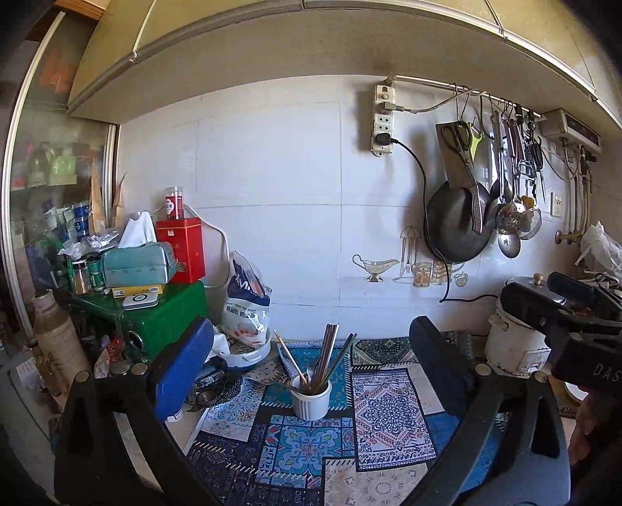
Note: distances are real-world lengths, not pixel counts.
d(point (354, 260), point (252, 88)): 59cm
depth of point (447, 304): 65cm
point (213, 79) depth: 51cm
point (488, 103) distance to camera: 46cm
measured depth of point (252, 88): 58cm
